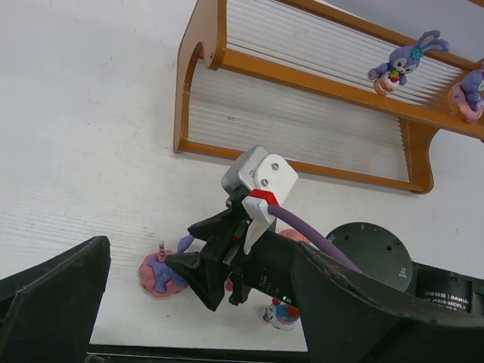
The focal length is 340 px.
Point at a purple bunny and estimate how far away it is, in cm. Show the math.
Pixel: (403, 61)
Endpoints: (398, 48), (414, 69)
Apparent size = sqrt((414 - 398)^2 + (69 - 48)^2) = 26 px
True size: about 3.3 cm
Depth = focal length * true size / apparent size = 340 * 3.3 / 26 = 43.2 cm
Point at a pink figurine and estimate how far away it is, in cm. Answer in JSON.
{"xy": [160, 280], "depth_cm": 39.9}
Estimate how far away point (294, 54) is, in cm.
42.2
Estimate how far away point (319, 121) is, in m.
0.60
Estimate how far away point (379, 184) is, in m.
0.60
